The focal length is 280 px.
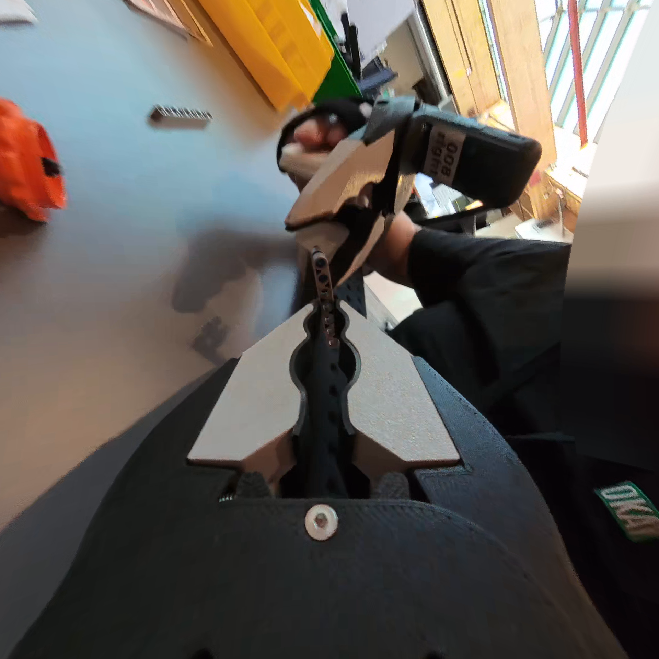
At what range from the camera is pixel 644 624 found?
6.91 inches

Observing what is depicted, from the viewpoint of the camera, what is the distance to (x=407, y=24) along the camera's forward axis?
15.993ft

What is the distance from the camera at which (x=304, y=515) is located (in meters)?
0.051

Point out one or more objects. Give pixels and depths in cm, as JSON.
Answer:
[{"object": "table", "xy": [107, 249], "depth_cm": 13.7}, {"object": "yellow bin", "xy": [278, 46], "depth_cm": 37.8}, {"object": "orange gear", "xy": [28, 160], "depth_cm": 9.6}, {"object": "loose grey beam", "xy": [178, 116], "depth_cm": 21.5}]

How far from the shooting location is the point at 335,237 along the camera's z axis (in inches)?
8.57

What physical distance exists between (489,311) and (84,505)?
0.356 meters

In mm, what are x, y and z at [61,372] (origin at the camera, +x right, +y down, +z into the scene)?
(-102, 16, 105)

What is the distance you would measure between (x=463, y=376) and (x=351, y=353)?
0.757ft

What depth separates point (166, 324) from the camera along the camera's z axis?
0.147 m

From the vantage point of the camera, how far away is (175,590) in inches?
1.68

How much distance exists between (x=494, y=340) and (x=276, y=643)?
0.312 meters

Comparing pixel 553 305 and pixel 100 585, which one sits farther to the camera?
pixel 553 305

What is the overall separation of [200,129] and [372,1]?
151.25 inches

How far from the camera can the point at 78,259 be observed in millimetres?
125

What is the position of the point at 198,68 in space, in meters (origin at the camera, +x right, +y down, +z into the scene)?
(-0.136, -0.272, 0.289)

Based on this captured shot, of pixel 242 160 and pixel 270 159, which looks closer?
pixel 242 160

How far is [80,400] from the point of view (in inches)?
4.18

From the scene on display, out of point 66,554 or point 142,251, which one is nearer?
point 66,554
